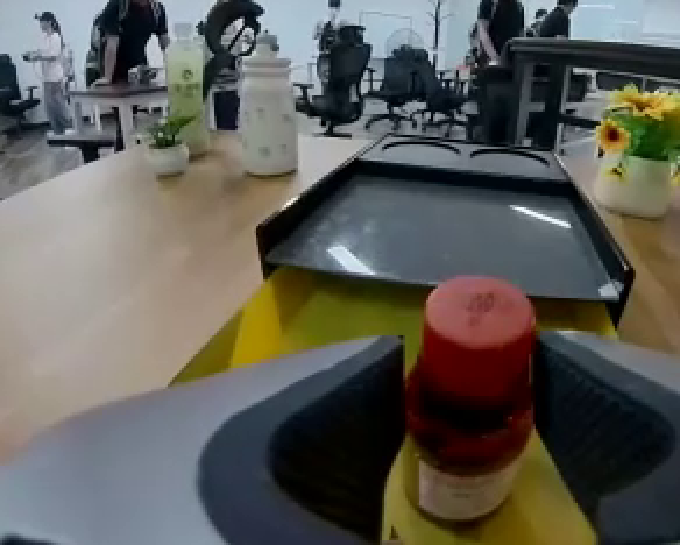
the spot at pixel x=557, y=443 depth (cm): 10
the spot at pixel x=504, y=385/the spot at pixel x=250, y=68 farther from lens: spot at pixel x=250, y=68
how much farther the spot at pixel x=185, y=345 is than the spot at pixel x=597, y=255 (cm): 7
the spot at pixel x=588, y=350 range from camera (cm): 8
the spot at pixel x=324, y=245 depth (cm): 22
